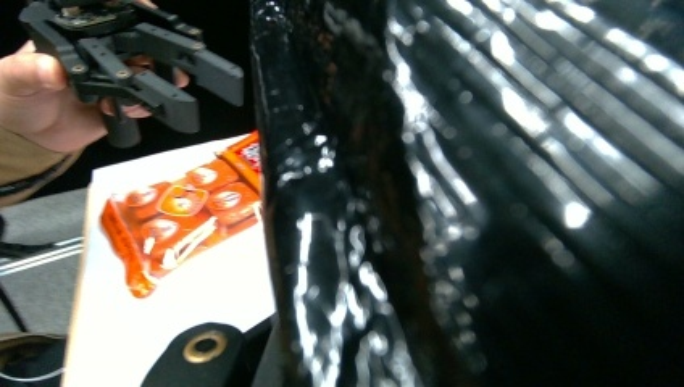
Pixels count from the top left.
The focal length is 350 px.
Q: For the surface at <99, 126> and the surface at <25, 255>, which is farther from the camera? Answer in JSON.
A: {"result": "surface at <25, 255>"}
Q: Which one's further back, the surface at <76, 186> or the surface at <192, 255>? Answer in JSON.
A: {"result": "surface at <76, 186>"}
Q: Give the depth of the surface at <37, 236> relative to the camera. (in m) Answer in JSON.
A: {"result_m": 1.33}
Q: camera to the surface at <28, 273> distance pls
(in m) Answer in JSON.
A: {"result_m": 1.20}
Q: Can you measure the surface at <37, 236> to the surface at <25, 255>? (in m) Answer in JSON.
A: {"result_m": 0.10}
